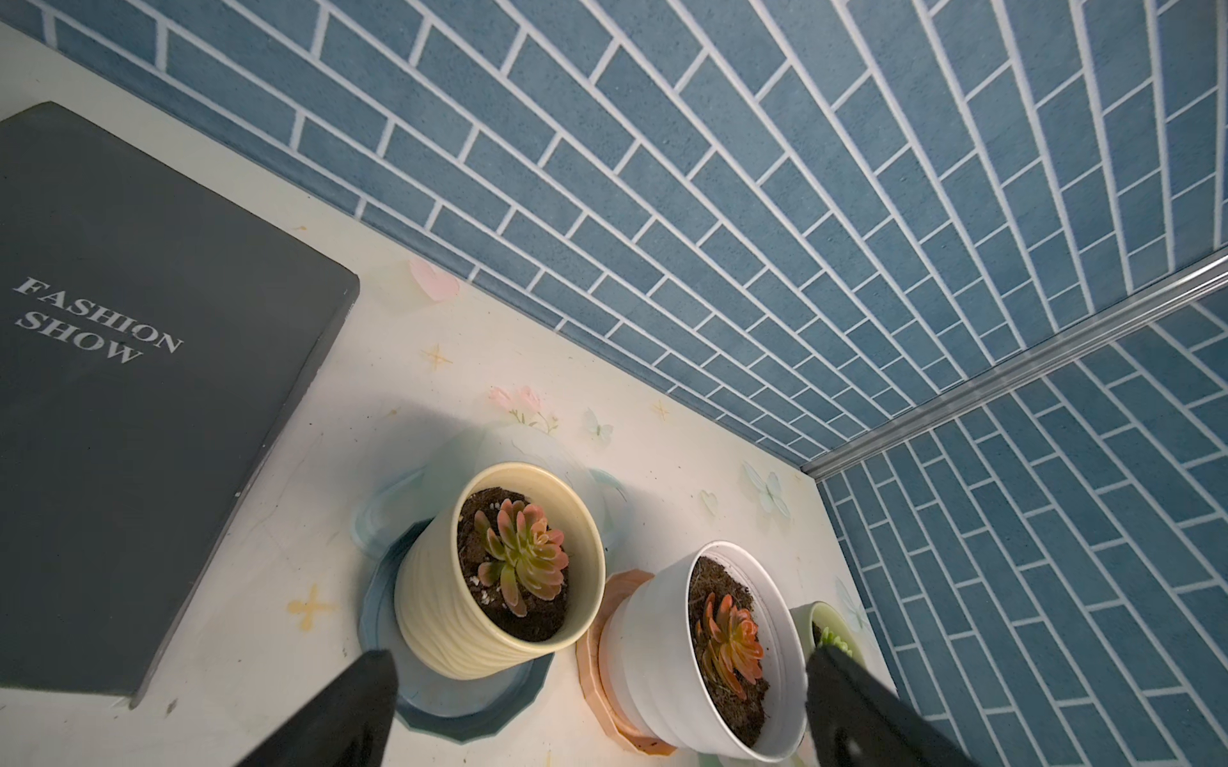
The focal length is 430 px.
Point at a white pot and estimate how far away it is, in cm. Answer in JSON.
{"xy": [650, 669], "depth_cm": 28.7}
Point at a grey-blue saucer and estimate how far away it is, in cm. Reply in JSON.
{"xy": [462, 712], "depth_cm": 27.4}
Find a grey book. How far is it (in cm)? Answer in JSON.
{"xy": [173, 312], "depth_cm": 25.4}
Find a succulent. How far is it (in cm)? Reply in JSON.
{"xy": [526, 547], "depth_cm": 25.3}
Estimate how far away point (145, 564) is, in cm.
19.7
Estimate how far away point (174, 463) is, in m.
0.221
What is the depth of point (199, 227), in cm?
28.8
